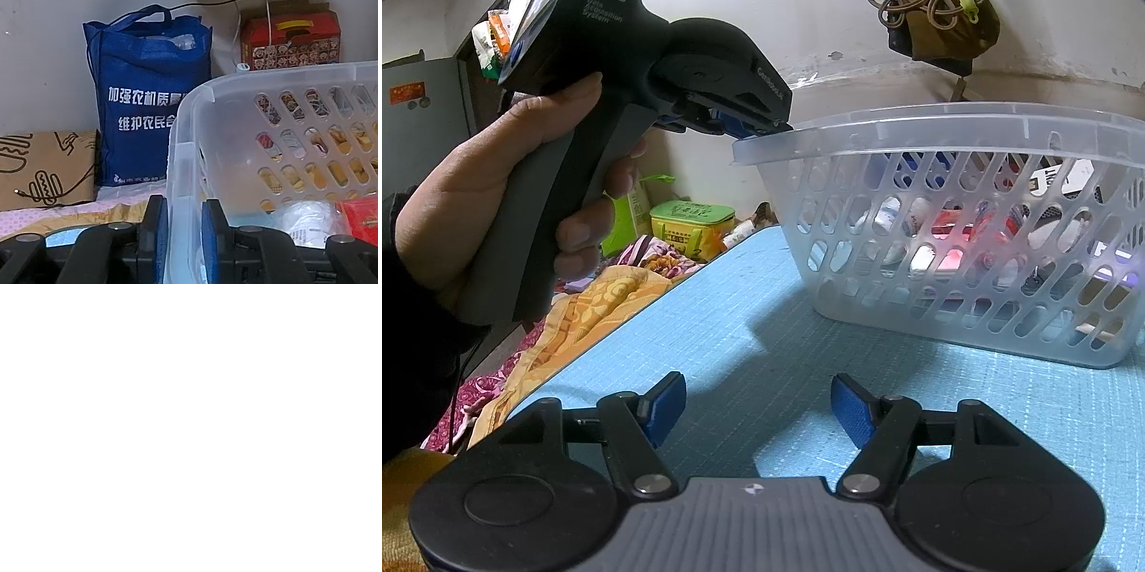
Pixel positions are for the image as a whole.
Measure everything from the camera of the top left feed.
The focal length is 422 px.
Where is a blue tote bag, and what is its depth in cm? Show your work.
Location: (147, 97)
Endpoints: (145, 7), (163, 177)
Apparent size = sqrt((163 - 145)**2 + (177 - 7)**2) = 171 px
Real size ~ 36.9 cm
Distance = focal length * real size / apparent size = 422 * 36.9 / 171 = 91.1 cm
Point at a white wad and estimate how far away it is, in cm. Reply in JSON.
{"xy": [307, 218], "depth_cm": 24.4}
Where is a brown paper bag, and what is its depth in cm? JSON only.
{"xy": [32, 174], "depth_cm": 89.2}
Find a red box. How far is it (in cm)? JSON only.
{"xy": [290, 44], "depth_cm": 99.8}
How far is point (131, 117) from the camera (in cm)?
85.4
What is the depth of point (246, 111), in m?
0.255
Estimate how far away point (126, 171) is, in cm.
89.9
